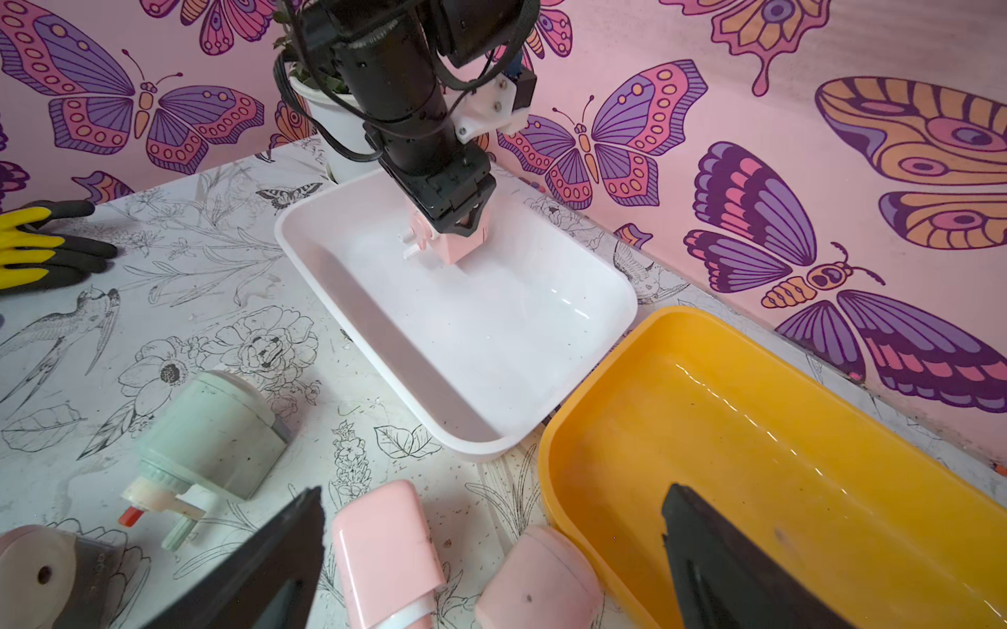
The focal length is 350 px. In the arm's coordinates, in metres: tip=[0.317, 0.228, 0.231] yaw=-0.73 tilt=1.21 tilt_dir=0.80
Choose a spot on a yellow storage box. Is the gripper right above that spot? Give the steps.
Yellow storage box: pixel (762, 489)
Going straight down, the gripper lands at: (466, 604)
Offset right in the picture ≈ 0.260 m
Offset up in the picture ≈ 0.078 m
Picture right, in the arm's axes = (cos(yaw), sin(yaw)) = (cos(-0.73), sin(-0.73)) = (0.745, -0.667)
Picture up, in the arm's axes = (-sin(yaw), cos(yaw)) = (0.667, 0.745)
Move = offset right × picture right + offset up × picture up = 0.260 × (0.745, -0.667) + 0.078 × (0.667, 0.745) = (0.246, -0.115) m
Target = tip + move = (0.317, 0.228) + (0.246, -0.115) = (0.563, 0.113) m
Length of the move = √(0.246² + (-0.115)²) = 0.272 m
Lined up (within 0.02 m)? 0.272 ≥ 0.02, so no
